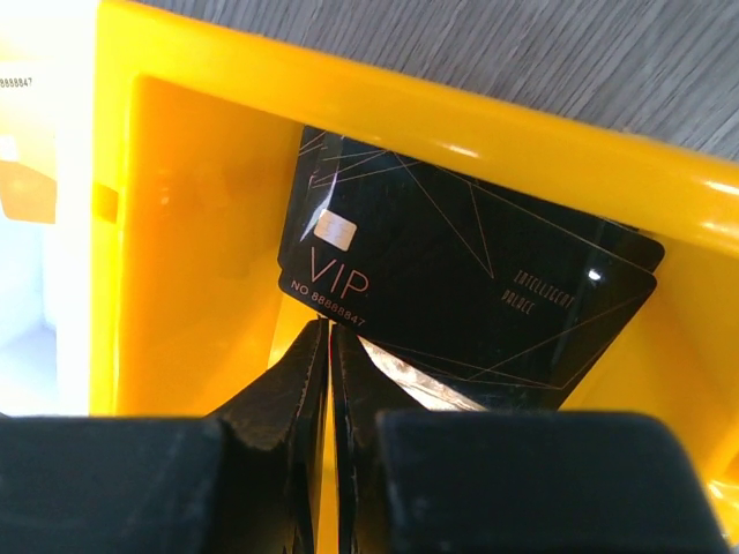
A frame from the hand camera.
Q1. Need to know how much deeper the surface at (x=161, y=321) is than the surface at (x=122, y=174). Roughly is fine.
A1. approx. 1 in

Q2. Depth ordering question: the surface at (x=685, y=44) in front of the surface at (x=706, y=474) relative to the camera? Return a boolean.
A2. false

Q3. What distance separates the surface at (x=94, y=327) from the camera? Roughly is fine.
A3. approx. 4 in

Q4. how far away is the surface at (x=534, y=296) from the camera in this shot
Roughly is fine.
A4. approx. 5 in

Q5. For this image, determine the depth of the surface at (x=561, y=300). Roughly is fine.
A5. approx. 5 in

